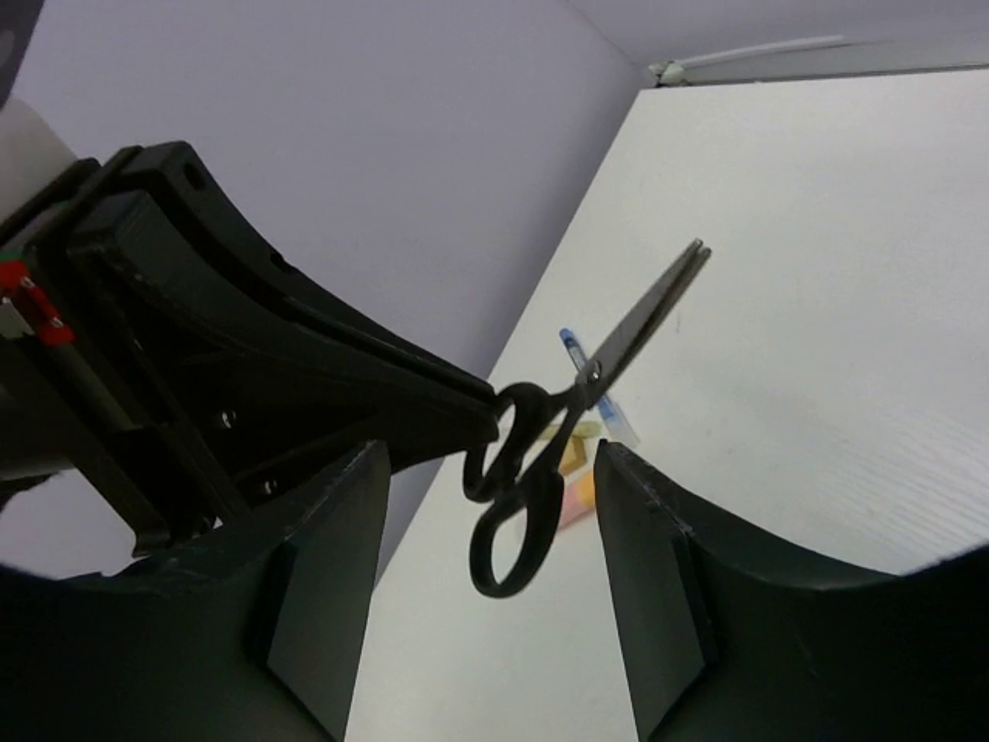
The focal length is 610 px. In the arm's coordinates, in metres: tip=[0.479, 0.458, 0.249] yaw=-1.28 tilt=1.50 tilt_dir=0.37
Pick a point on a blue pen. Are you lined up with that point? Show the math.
Blue pen: at (615, 424)
Going straight down, the gripper lands at: (551, 477)
Gap right in the picture ~ -0.137 m (as if seen from straight overhead; perspective puts the point's pixel right of the landing spot)
Gap up in the picture ~ 0.156 m
Picture right, in the arm's axes = (cos(yaw), sin(yaw)) = (cos(-1.28), sin(-1.28)) = (0.287, -0.958)
Picture up, in the arm's axes = (-sin(yaw), cos(yaw)) = (0.958, 0.287)
Move = gap right * picture right + gap up * picture up = -0.137 * (0.287, -0.958) + 0.156 * (0.958, 0.287) = (0.110, 0.176) m
Target = tip + move = (0.479, 0.458) + (0.110, 0.176) = (0.589, 0.634) m
Distance to move = sqrt(0.110**2 + 0.176**2) = 0.208 m
Lined up (within 0.02 m)? 0.208 >= 0.02, so no
